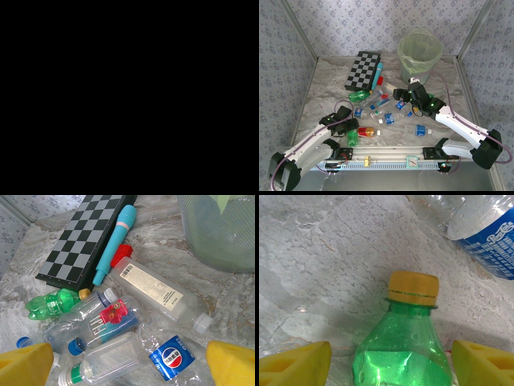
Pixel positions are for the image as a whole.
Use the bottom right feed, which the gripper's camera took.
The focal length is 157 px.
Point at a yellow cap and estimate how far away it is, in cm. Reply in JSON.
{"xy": [413, 287], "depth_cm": 8.9}
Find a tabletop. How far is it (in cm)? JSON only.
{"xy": [319, 266], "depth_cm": 10.1}
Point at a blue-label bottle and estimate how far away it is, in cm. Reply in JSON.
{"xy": [482, 230], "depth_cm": 7.2}
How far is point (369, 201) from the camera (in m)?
0.098
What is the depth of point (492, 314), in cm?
13.7
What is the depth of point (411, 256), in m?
0.112
